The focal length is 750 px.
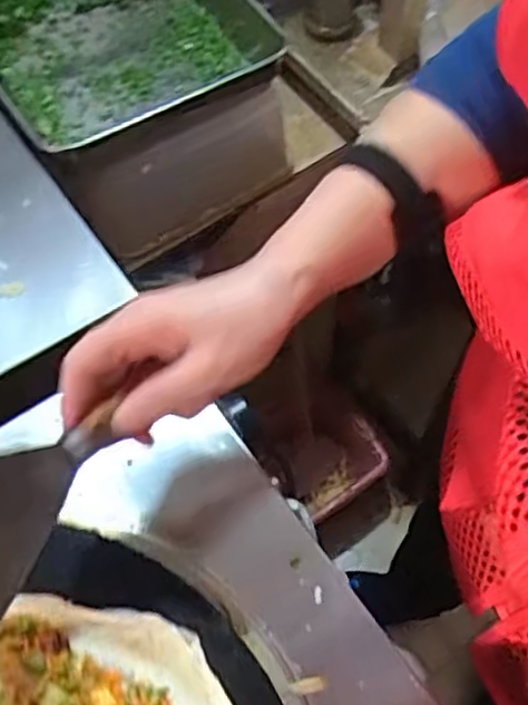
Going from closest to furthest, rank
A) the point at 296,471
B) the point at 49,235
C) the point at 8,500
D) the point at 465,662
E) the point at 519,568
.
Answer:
the point at 519,568, the point at 8,500, the point at 49,235, the point at 465,662, the point at 296,471

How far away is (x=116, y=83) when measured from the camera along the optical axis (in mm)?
718

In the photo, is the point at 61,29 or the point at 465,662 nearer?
the point at 61,29

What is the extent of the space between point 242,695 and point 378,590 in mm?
817

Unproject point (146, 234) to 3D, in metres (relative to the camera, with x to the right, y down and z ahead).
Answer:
(-0.109, -0.110, 0.717)

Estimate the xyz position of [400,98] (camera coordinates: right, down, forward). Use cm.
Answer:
(7.8, -14.4, 42.1)

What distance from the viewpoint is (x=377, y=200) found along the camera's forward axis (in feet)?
1.33

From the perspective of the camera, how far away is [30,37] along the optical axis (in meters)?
0.74

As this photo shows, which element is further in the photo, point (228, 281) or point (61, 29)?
point (61, 29)

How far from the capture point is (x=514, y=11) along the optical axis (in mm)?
331

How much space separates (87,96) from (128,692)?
51.8 centimetres

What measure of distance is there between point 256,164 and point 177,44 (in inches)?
5.34

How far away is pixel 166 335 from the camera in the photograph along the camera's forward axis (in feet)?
1.27

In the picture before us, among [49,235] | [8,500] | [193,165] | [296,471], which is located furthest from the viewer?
[296,471]

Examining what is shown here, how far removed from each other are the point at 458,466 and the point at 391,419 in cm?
92.7

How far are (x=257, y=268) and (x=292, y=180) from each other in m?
0.41

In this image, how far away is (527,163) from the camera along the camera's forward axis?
456 millimetres

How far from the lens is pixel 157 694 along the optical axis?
409 millimetres

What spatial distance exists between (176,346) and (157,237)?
354 millimetres

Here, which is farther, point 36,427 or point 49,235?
point 49,235

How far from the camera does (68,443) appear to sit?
38.8 centimetres

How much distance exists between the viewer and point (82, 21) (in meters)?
0.75

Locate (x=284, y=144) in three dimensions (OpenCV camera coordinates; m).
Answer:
(0.021, -0.207, 0.747)
